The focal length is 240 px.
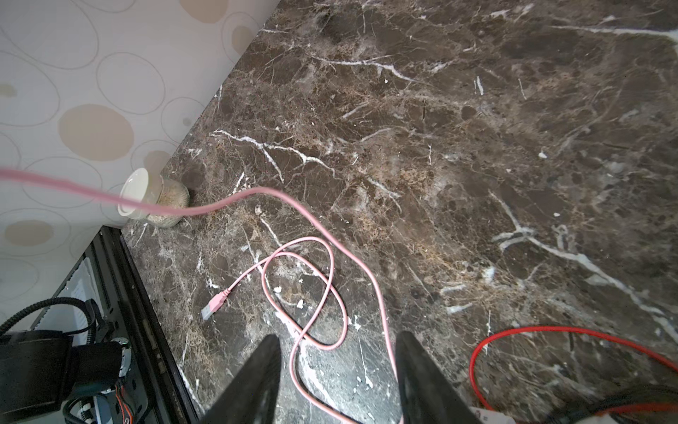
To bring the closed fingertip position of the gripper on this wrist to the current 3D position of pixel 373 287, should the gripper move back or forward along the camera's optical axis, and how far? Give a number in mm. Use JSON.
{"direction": "forward", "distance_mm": 167}

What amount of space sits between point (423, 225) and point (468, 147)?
3.79 inches

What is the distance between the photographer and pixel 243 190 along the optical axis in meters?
0.389

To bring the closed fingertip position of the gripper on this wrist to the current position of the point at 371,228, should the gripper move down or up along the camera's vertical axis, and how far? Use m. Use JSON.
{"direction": "up", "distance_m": 0.030}

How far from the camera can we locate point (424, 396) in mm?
66

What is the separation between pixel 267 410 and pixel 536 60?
0.373 metres

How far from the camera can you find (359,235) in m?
0.286

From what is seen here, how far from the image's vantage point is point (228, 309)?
33.2cm

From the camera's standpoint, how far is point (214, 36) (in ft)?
1.713

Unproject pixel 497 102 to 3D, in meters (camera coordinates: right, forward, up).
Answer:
(0.178, 0.265, 0.111)

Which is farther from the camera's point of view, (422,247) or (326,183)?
(326,183)

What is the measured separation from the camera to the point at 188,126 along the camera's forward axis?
0.570 metres

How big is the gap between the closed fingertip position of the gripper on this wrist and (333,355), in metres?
0.190

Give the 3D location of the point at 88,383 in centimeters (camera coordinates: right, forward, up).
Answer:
(-34.4, 32.6, -22.4)

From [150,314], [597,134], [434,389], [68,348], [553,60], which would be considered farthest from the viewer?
[150,314]

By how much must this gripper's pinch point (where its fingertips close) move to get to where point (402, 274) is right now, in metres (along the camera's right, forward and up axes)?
(0.069, 0.158, -0.015)

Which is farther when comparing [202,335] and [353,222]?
[202,335]

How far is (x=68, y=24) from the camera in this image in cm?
38.2

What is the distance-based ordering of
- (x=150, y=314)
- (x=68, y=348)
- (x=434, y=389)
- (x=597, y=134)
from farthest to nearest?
(x=150, y=314), (x=68, y=348), (x=597, y=134), (x=434, y=389)

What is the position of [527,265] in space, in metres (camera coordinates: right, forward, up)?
(0.169, 0.213, -0.047)

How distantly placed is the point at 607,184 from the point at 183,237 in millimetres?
553

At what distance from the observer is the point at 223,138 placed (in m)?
0.455

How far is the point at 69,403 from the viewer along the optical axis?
368 millimetres

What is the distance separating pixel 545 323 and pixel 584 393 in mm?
46

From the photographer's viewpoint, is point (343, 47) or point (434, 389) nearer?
point (434, 389)

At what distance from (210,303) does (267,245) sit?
0.362 ft

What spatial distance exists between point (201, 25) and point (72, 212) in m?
0.453
